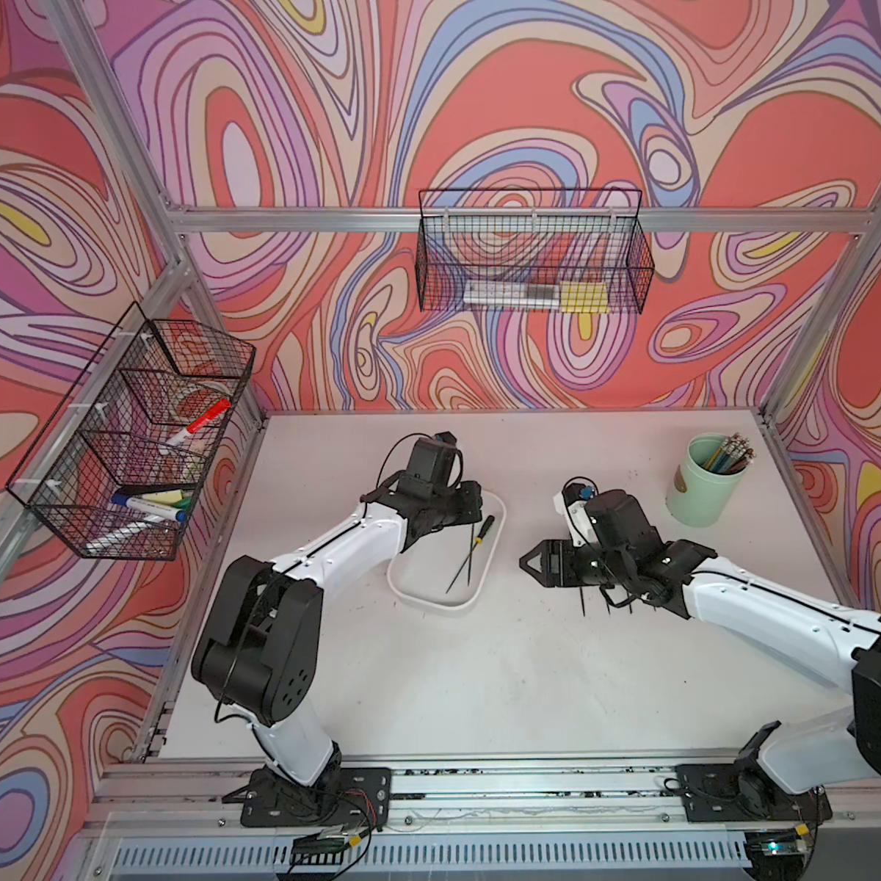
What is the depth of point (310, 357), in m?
1.156
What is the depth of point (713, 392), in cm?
124.5
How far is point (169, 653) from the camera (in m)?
0.936
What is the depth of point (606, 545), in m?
0.680
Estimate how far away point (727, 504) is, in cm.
102.4
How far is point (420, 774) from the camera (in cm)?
78.3
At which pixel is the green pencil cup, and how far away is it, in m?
(698, 495), 0.989 m
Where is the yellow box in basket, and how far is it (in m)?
(573, 291), 0.927 m
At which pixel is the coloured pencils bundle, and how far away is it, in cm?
(733, 454), 91.7 cm
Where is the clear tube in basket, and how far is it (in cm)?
(539, 296), 83.5 cm
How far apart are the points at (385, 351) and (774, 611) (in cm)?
88.7
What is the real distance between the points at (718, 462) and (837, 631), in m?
0.515
